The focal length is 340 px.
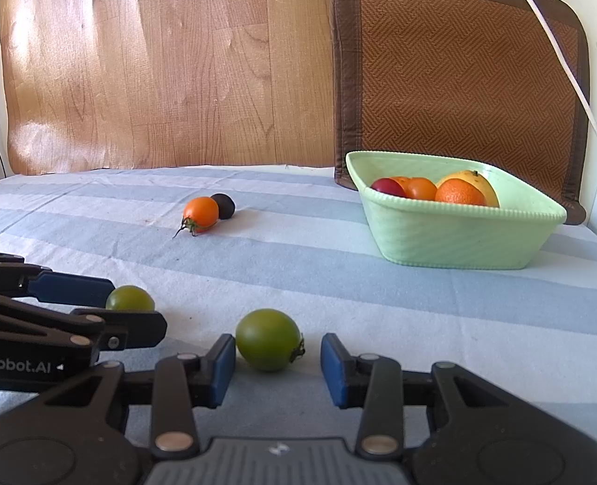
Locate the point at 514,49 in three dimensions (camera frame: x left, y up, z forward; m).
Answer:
(-0.293, 0.261, 0.348)

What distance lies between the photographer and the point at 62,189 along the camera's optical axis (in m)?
0.45

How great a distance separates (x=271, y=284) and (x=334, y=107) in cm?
32.6

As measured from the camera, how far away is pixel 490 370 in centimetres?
15.1

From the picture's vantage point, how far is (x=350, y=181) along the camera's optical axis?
447 millimetres

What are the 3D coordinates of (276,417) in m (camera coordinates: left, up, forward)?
(0.009, -0.073, 0.134)

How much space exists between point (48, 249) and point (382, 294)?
0.967 feet

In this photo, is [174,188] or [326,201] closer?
[326,201]

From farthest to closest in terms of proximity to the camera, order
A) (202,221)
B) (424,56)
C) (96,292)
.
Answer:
1. (424,56)
2. (202,221)
3. (96,292)

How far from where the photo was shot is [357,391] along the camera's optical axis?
0.09 meters

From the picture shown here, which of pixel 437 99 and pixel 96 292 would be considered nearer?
pixel 96 292

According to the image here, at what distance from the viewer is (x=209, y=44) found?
45.9cm

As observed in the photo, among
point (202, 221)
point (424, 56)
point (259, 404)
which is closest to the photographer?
point (259, 404)

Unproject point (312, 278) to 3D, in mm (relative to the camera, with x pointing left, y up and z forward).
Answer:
(-9, -23, 230)

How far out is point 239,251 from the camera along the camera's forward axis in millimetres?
263

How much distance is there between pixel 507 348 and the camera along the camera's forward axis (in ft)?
0.54

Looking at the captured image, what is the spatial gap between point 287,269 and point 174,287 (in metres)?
0.08

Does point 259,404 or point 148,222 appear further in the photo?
point 148,222

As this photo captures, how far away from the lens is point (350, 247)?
0.27m

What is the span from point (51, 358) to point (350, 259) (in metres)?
0.21

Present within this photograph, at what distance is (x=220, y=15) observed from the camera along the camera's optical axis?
17.02 inches

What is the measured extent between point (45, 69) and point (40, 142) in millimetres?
166

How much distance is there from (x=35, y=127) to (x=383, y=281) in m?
0.79
